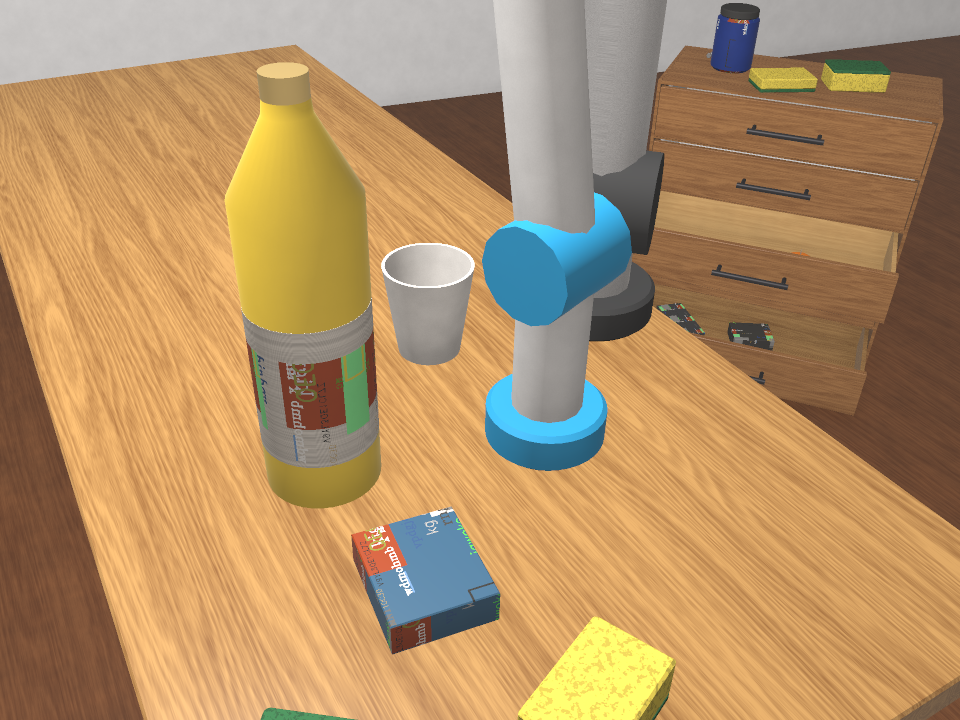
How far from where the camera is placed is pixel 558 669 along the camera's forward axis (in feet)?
1.717

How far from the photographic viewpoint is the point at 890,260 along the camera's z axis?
1.755 metres

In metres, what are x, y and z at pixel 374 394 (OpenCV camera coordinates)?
(-0.076, 0.025, 0.663)

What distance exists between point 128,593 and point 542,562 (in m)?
0.280

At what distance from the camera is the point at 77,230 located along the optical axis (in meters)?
1.035

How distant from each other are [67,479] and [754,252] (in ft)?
4.359

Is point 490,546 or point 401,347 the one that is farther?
point 401,347

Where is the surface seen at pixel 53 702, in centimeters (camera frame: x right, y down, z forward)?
(-59.5, 47.8, 127.7)

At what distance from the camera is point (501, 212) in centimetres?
109.2

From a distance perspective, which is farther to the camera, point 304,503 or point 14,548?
point 14,548

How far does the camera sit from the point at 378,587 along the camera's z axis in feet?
1.915

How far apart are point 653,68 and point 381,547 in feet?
1.500

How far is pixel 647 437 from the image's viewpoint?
75.3 cm

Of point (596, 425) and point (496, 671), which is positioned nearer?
point (496, 671)

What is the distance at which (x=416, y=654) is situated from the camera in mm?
574

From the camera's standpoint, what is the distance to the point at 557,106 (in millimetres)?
580

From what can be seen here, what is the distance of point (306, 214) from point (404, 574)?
0.237m
